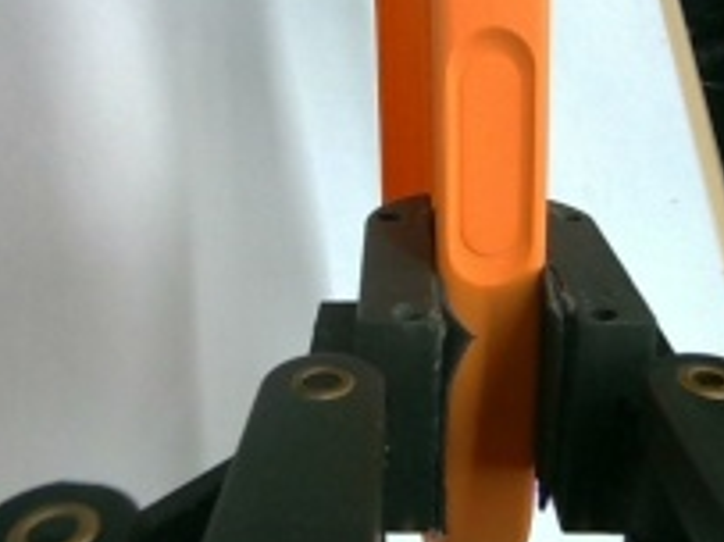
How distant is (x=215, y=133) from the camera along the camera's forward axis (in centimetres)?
19.4

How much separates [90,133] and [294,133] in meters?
0.059

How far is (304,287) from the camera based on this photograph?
0.202 m

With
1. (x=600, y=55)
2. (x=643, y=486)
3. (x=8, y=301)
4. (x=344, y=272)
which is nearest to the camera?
(x=643, y=486)

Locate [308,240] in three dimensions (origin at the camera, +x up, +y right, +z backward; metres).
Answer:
(0.008, -0.014, -0.207)

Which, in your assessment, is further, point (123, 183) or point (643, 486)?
point (123, 183)

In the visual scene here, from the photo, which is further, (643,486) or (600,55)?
(600,55)

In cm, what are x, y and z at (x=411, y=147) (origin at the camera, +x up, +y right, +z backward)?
(1.9, 0.8, -11.7)

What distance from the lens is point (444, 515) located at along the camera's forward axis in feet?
0.285

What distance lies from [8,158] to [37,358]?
0.132 ft

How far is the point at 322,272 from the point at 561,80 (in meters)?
0.182

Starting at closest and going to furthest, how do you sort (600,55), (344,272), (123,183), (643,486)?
(643,486)
(123,183)
(344,272)
(600,55)

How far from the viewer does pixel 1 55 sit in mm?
160

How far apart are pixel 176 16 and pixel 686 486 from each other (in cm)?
17.2

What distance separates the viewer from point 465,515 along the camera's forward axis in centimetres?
9.1

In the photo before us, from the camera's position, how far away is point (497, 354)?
3.48 inches

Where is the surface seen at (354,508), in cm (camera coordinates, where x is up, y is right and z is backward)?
(-1.7, 0.0, -5.8)

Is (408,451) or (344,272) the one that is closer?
(408,451)

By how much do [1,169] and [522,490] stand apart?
0.392ft

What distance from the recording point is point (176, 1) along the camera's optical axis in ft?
0.638

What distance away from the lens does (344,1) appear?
24.1cm

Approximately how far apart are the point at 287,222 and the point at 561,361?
133mm

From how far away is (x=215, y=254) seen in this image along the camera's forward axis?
7.32 inches
